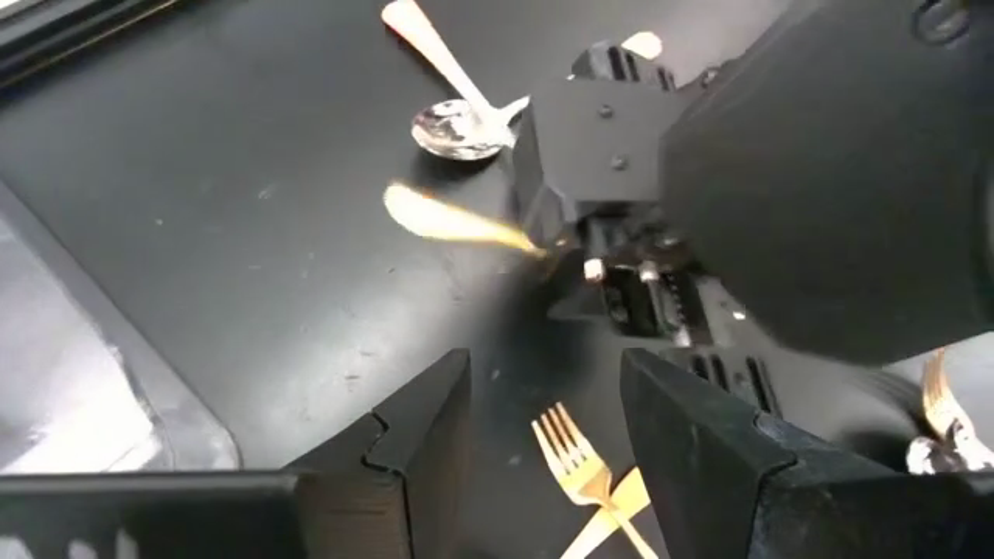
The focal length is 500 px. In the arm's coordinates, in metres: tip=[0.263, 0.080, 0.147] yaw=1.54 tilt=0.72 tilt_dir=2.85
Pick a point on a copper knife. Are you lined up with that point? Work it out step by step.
Copper knife: at (452, 219)
Where the gripper would land if lowered straight down: (455, 424)
Gap right in the picture ≈ -0.005 m
Gap up in the picture ≈ 0.112 m
Picture right, in the arm's axes = (cos(yaw), sin(yaw)) = (cos(1.54), sin(1.54)) = (0.031, 1.000)
Picture up, in the arm's axes = (-sin(yaw), cos(yaw)) = (-1.000, 0.031)
Move = gap right × picture right + gap up × picture up = -0.005 × (0.031, 1.000) + 0.112 × (-1.000, 0.031) = (-0.112, -0.002) m
New position = tip + move = (0.263, 0.080) + (-0.112, -0.002) = (0.151, 0.078) m
Distance to move = √((-0.112)² + (-0.002)²) = 0.112 m
Lined up (within 0.02 m)? 0.112 ≥ 0.02, so no
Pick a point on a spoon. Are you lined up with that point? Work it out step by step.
Spoon: at (454, 128)
Where the gripper would land if lowered straight down: (455, 424)
Gap right in the picture ≈ -0.010 m
Gap up in the picture ≈ 0.153 m
Picture right, in the arm's axes = (cos(yaw), sin(yaw)) = (cos(1.54), sin(1.54)) = (0.031, 1.000)
Picture up, in the arm's axes = (-sin(yaw), cos(yaw)) = (-1.000, 0.031)
Move = gap right × picture right + gap up × picture up = -0.010 × (0.031, 1.000) + 0.153 × (-1.000, 0.031) = (-0.153, -0.005) m
New position = tip + move = (0.263, 0.080) + (-0.153, -0.005) = (0.110, 0.075) m
Distance to move = √((-0.153)² + (-0.005)²) = 0.153 m
Lined up (within 0.02 m)? 0.153 ≥ 0.02, so no
